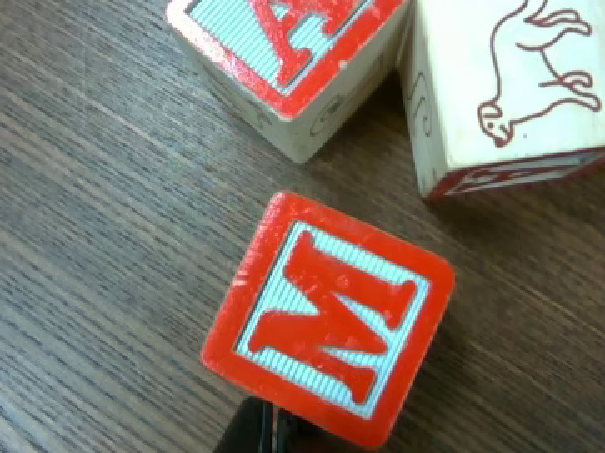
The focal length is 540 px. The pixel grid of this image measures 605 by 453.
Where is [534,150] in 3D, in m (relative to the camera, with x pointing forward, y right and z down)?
(0.082, 0.034, -0.011)

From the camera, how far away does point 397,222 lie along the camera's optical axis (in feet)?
0.366

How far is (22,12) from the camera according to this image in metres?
0.122

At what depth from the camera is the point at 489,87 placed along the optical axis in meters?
0.083

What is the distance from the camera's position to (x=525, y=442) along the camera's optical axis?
4.16 inches

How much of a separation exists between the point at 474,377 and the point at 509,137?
0.163 ft

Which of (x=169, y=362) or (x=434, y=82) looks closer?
(x=434, y=82)

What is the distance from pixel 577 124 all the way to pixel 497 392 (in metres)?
0.054

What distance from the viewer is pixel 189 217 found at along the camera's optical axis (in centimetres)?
11.4

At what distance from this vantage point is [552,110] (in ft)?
0.269

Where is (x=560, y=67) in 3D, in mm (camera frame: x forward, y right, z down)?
(82, 38, -24)

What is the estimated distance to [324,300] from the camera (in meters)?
0.080

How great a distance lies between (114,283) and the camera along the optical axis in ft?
0.374

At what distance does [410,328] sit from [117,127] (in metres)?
0.078

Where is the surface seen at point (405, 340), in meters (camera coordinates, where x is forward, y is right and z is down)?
(0.079, 0.015, 0.016)

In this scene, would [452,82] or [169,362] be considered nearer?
[452,82]

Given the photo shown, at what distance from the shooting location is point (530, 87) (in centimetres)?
8.2

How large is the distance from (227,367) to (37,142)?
0.242 feet

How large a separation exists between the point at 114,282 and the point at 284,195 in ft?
0.171

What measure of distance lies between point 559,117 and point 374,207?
0.040m
